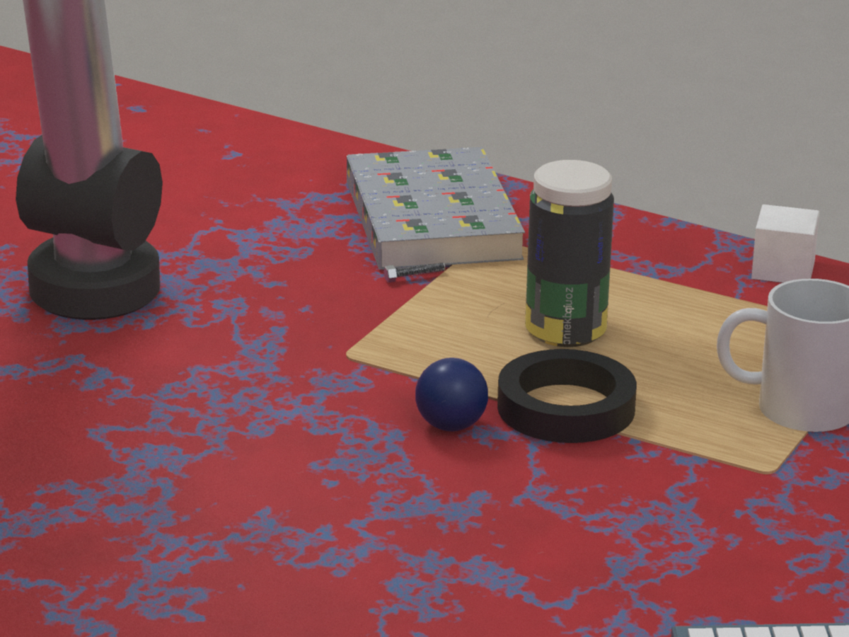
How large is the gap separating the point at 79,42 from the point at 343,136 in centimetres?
50.2

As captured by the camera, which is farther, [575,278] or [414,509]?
[575,278]

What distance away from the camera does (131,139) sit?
7.917 feet

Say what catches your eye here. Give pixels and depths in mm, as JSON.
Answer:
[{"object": "book", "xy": [434, 207], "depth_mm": 2214}, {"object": "jar", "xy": [569, 253], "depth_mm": 1995}]

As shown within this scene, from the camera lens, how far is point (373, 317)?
6.850 ft

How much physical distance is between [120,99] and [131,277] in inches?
18.66

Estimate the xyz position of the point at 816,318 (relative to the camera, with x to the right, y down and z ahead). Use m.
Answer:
(0.310, 0.000, 1.960)

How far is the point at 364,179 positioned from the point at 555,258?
32.1 centimetres

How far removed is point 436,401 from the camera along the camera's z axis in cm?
188.9

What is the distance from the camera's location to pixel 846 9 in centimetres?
519.7

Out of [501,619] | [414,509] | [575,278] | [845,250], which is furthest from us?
[845,250]

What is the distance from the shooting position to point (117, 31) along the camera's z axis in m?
5.018

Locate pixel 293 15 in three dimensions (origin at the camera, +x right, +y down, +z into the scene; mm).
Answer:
(-271, -626, 5116)

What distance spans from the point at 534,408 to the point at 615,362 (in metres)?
0.102

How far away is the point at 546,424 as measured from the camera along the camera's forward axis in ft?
6.227

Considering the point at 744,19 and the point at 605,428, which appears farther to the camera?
the point at 744,19

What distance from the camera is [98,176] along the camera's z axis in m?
2.031

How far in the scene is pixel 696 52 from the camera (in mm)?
4963
